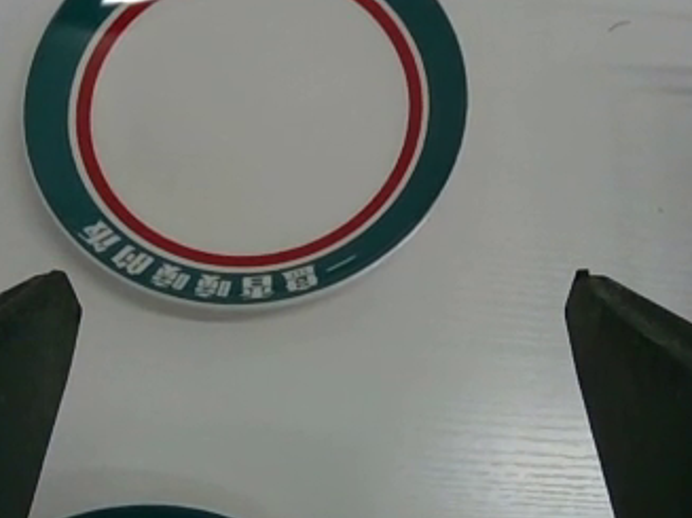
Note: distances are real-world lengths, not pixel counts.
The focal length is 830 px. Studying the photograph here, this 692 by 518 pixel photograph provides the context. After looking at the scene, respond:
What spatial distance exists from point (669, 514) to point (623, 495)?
1.8 cm

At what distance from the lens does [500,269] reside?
1.188ft

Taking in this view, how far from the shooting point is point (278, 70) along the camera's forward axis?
0.391 metres

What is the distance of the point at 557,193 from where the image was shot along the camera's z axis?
37.3 cm

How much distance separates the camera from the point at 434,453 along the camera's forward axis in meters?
0.339

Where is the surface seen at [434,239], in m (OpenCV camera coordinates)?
(0.039, -0.009, 0.367)

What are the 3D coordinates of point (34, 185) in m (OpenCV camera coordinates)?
(-0.136, -0.033, 0.361)

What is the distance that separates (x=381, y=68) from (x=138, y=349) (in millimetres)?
170

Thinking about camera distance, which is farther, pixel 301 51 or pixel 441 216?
pixel 301 51

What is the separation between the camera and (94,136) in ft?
1.251

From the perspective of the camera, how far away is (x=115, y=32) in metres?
0.396

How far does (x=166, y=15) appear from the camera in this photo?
15.79 inches

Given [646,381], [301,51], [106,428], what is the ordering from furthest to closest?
[301,51]
[106,428]
[646,381]

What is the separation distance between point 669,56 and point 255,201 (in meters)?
0.213

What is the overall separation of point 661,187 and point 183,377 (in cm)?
22.7

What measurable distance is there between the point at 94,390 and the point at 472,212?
0.585ft

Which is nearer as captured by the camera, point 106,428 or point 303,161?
point 106,428

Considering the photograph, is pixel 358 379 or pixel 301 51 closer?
pixel 358 379

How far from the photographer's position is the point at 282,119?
0.383 meters

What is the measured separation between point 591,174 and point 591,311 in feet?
0.835

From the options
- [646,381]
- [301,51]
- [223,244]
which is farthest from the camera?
[301,51]

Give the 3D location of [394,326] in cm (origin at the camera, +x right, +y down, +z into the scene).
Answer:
(2.1, 2.8, 35.5)

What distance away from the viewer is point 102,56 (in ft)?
1.290
